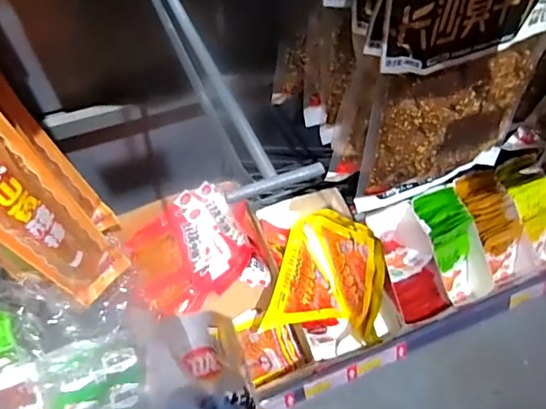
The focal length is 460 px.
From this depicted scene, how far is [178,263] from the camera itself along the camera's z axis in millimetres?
755

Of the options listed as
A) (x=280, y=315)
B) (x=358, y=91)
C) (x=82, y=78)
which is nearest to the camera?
(x=358, y=91)

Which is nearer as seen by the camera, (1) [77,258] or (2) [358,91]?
(2) [358,91]

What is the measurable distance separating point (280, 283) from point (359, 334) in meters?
0.158

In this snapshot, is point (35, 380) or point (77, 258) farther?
point (35, 380)

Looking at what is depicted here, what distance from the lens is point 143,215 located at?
2.626 ft

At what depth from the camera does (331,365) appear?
2.438ft

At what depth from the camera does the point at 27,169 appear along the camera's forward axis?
467mm

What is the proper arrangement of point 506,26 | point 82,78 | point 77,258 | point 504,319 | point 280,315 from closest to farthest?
1. point 506,26
2. point 77,258
3. point 280,315
4. point 82,78
5. point 504,319

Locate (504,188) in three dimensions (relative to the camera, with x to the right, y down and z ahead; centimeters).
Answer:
(39.6, -2.7, 78.5)

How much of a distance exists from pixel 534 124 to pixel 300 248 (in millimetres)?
408

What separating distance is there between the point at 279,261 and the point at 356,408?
1.056ft

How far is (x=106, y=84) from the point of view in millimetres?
770

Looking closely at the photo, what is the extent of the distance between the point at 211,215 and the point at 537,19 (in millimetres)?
529

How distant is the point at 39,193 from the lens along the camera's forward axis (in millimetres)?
494

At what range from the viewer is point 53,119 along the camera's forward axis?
2.002ft

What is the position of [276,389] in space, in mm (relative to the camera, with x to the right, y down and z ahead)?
(5, 289, 718)

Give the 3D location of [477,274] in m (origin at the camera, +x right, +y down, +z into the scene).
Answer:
(0.350, 0.119, 0.786)

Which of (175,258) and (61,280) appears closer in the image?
(61,280)

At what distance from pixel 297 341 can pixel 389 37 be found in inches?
19.71

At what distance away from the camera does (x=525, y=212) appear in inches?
31.11

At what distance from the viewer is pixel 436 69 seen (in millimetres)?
436

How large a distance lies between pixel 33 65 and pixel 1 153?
0.639ft
